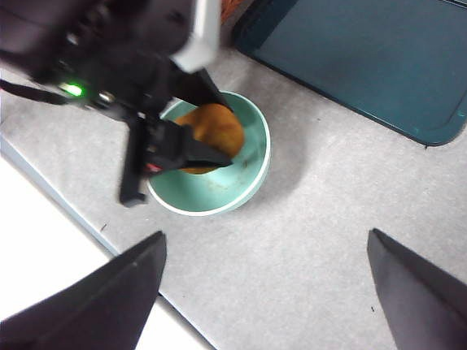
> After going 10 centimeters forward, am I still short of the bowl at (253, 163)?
Yep.
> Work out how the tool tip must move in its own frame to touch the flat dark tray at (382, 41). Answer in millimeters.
right 121 / up 43 / forward 298
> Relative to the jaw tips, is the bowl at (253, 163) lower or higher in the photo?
Higher.
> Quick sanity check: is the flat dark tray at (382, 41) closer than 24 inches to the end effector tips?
Yep.
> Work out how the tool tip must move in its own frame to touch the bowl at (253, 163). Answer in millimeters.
left 14 / down 67 / forward 227
